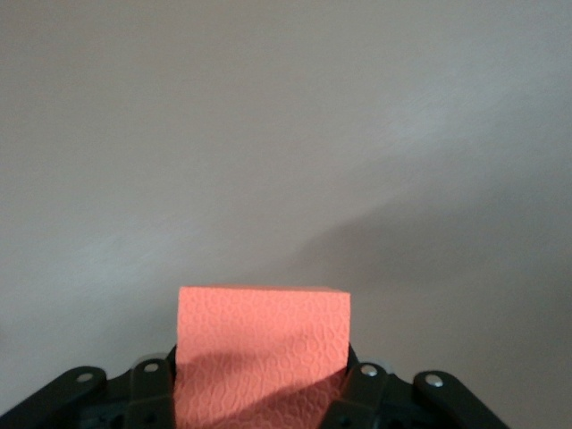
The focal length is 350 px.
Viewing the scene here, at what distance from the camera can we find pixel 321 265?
307mm

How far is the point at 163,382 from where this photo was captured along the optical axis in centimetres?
10.4

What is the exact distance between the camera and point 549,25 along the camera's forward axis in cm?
29.7

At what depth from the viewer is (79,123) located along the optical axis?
1.014ft

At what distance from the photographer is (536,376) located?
0.995ft

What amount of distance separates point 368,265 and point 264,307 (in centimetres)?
20.7

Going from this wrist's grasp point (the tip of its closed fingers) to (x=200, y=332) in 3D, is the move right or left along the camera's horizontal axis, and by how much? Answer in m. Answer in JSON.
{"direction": "left", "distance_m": 0.019}

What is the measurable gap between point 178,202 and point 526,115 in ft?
1.034

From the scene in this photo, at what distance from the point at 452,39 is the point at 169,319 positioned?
0.352 m

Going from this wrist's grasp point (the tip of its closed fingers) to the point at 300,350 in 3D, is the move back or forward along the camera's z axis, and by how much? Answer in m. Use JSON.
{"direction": "back", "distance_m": 0.051}

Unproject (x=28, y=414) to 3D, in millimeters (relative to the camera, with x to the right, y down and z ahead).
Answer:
(-68, 51, 90)

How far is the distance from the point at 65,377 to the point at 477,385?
1.067 feet

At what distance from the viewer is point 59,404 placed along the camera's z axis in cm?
9.3

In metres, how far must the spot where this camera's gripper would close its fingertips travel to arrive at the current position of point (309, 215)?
0.158

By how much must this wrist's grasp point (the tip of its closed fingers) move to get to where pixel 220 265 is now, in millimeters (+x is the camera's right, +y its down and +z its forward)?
(-51, -20, 145)

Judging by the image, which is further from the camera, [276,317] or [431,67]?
[431,67]

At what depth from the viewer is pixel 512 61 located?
0.979 feet

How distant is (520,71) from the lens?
29.8cm

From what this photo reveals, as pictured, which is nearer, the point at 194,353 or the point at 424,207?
the point at 194,353

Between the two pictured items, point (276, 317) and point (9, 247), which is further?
point (9, 247)

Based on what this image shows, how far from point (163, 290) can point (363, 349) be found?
0.187 meters

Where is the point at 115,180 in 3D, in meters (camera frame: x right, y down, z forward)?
(-0.156, -0.034, 0.310)

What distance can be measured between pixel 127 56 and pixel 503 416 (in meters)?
0.462

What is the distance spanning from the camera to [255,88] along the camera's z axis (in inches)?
11.99

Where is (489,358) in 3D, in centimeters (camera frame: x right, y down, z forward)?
(17.8, 12.5, 30.4)
